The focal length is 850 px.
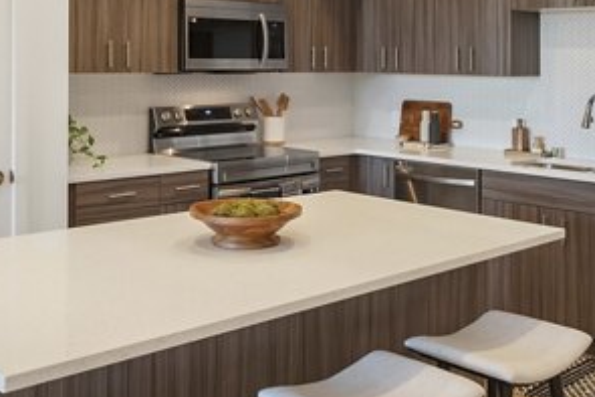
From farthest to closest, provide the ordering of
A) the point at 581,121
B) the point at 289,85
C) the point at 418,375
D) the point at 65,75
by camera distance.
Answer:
the point at 289,85 → the point at 581,121 → the point at 65,75 → the point at 418,375

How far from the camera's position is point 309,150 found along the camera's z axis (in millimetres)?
4859

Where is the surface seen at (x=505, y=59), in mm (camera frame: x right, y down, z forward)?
(1143, -764, 4604)

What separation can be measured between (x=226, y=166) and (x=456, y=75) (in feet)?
5.00

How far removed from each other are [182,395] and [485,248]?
88cm

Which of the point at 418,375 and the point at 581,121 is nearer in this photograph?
the point at 418,375

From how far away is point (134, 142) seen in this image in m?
4.69

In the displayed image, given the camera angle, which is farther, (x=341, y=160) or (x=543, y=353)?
(x=341, y=160)

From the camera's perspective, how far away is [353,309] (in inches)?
99.0

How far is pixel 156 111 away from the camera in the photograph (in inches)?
186

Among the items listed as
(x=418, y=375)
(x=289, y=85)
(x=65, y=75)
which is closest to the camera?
(x=418, y=375)

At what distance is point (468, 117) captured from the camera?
5189 millimetres

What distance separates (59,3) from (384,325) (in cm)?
216

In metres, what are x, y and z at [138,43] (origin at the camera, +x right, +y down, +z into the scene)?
(-0.80, -0.78, 4.28)

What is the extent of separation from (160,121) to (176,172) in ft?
2.22

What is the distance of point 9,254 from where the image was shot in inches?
90.5

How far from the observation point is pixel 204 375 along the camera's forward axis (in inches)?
88.5

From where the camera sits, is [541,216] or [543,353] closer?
[543,353]

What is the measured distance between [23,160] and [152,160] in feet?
2.89

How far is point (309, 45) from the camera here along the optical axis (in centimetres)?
510

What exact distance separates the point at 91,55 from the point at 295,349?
2245mm

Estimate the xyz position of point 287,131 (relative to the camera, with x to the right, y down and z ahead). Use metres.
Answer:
(-0.06, -0.43, 5.45)

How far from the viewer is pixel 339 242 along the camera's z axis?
7.97 ft
